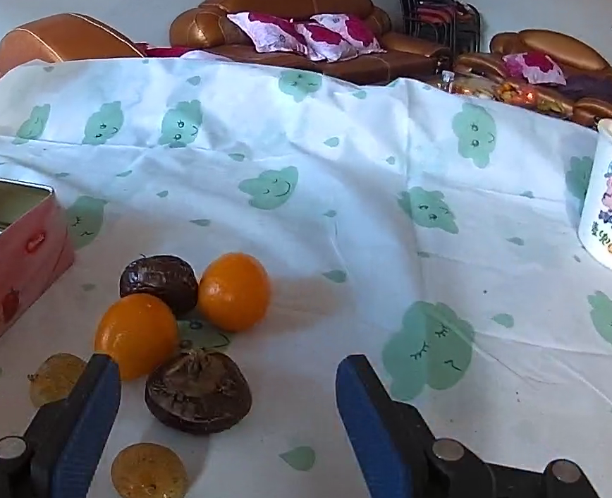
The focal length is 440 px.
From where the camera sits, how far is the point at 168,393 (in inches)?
6.05

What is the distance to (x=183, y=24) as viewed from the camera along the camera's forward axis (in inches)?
93.65

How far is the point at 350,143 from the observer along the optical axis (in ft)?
1.259

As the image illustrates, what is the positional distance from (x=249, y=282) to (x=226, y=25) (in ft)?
8.396

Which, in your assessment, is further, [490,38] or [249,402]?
[490,38]

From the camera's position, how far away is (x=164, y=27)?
7.982ft

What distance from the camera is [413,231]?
0.290 meters

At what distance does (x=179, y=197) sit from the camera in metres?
0.311

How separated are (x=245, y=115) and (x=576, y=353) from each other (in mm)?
342

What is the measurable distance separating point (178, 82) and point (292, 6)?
9.186 feet

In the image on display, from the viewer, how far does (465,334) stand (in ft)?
0.697

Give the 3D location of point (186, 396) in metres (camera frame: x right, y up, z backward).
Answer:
(-0.044, -0.056, -0.152)

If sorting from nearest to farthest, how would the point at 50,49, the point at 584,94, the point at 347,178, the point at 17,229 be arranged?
1. the point at 17,229
2. the point at 347,178
3. the point at 50,49
4. the point at 584,94

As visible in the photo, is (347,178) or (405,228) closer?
(405,228)

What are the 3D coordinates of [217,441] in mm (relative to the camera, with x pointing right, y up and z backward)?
(-33, -77, -158)

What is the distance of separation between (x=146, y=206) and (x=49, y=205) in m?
0.090

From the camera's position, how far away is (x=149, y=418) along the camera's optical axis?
0.162 metres

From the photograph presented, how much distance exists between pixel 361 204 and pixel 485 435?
18.4 cm

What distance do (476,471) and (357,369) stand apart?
4.2 cm

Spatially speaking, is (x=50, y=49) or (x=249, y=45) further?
(x=249, y=45)

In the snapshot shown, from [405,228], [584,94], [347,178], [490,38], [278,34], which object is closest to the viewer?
[405,228]

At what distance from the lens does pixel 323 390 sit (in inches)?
7.24

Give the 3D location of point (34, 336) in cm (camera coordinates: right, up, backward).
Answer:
(-13.8, -4.6, -18.8)
